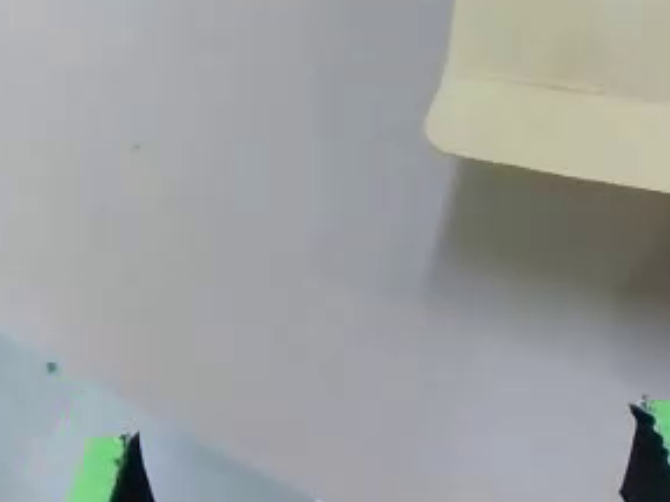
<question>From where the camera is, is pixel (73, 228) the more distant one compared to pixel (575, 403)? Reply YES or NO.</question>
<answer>YES</answer>
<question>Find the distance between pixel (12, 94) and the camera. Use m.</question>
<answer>0.309 m</answer>
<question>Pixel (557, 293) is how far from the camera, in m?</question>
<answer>0.227 m</answer>
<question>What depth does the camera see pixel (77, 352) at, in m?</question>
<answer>0.262 m</answer>
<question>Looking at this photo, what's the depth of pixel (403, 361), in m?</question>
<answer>0.233 m</answer>
